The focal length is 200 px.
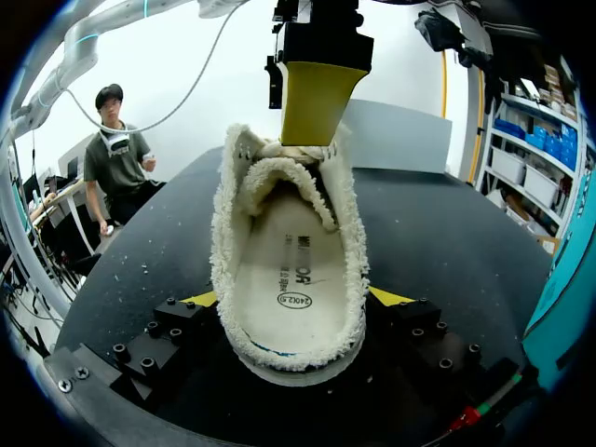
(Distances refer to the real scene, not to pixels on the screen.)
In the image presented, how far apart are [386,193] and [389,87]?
4.923 feet

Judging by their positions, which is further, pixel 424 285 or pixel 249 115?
pixel 249 115

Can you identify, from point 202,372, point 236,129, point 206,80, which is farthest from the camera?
point 206,80

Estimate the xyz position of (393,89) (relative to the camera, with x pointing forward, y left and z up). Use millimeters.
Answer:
(1193, -757, 1057)

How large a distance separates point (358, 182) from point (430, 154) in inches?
9.01

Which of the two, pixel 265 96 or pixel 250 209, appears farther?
pixel 265 96

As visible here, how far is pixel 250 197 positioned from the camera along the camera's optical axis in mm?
122

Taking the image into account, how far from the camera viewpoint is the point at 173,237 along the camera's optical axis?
0.184 metres

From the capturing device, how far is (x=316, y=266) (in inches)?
4.41

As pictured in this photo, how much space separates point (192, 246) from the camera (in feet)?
0.564

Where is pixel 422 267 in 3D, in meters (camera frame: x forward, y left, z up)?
(0.143, -0.106, -0.040)

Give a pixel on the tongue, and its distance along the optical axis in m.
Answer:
[280, 176], 0.128 m

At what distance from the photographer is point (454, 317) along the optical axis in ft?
0.315

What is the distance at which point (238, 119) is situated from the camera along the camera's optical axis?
1.272 meters

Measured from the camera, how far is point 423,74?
1.071 m

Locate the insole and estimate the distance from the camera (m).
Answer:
(284, 270), 0.109 m

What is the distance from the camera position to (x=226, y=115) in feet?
4.078

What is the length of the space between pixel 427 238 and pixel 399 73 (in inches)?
65.70

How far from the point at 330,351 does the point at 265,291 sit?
0.047 meters
